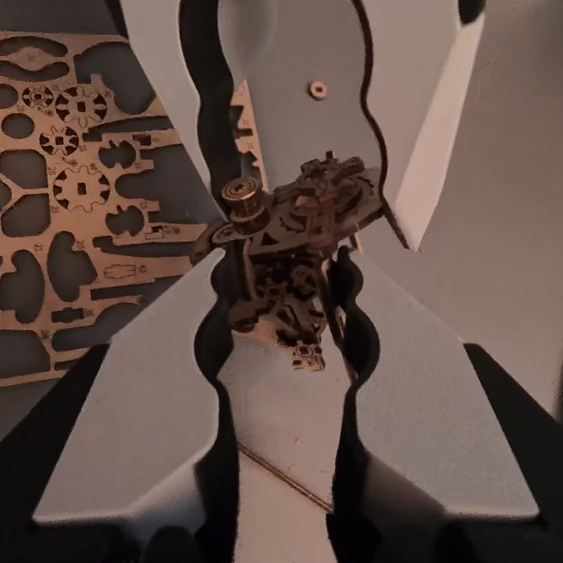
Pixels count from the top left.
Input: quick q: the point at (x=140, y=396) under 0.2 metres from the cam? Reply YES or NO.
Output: YES
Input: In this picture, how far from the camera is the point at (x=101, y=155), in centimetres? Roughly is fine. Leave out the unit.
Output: 22
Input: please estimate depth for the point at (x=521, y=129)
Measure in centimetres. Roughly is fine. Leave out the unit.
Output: 29
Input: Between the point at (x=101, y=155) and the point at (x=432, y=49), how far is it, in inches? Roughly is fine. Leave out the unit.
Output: 7
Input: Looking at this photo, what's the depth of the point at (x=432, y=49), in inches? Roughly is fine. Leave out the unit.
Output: 4
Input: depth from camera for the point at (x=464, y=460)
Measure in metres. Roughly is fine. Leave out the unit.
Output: 0.07
